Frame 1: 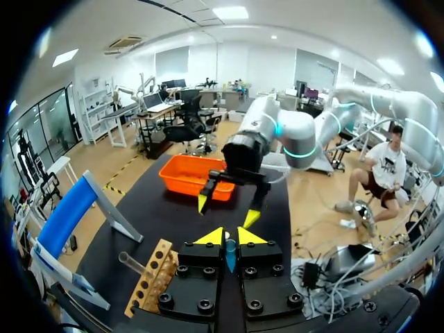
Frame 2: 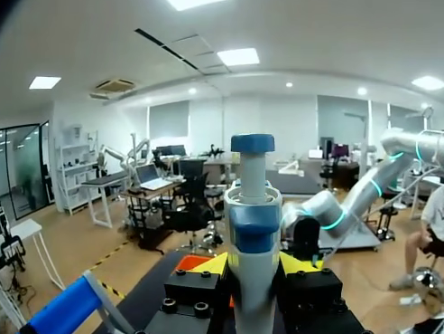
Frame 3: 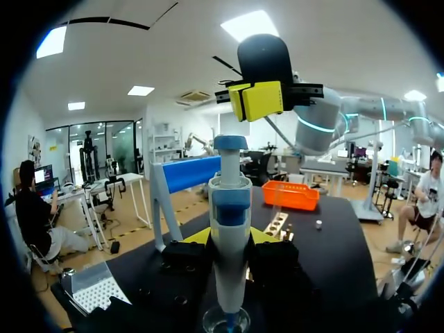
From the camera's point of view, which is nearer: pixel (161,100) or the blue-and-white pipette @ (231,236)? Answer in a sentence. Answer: Out of pixel (161,100) and the blue-and-white pipette @ (231,236), closest to the camera is the blue-and-white pipette @ (231,236).
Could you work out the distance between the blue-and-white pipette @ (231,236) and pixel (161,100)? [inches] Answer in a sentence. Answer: The direct distance between the blue-and-white pipette @ (231,236) and pixel (161,100) works out to 201.0 inches.
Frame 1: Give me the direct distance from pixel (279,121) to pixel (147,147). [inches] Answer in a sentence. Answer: Measured point to point, pixel (279,121) and pixel (147,147) are 96.1 inches apart.
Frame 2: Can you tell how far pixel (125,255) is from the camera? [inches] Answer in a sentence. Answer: Relative to the camera, pixel (125,255) sits at a depth of 77.4 inches.
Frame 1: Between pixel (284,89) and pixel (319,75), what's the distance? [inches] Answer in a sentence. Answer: Measured in 3D, the distance from pixel (284,89) to pixel (319,75) is 57.4 inches.
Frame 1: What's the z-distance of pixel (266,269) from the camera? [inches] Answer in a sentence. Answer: Looking through the camera, pixel (266,269) is about 2.7 inches away.
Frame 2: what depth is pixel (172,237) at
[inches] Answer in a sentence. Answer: Looking through the camera, pixel (172,237) is about 96.3 inches away.
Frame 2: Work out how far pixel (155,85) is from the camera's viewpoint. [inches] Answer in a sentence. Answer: The photo places pixel (155,85) at a depth of 158.7 inches.
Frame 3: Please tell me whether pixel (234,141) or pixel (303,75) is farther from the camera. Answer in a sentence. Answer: Between pixel (234,141) and pixel (303,75), the one lying at greater depth is pixel (303,75).
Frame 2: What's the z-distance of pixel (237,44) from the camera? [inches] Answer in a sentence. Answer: The range from the camera to pixel (237,44) is 92.8 inches.
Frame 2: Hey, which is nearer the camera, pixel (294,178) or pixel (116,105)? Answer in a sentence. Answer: Out of pixel (294,178) and pixel (116,105), closest to the camera is pixel (294,178).
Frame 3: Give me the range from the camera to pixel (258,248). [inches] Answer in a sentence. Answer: In camera coordinates, pixel (258,248) has a depth of 3.3 inches.
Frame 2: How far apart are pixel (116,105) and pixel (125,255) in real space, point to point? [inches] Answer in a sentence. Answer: The straight-line distance between pixel (116,105) and pixel (125,255) is 181.4 inches.
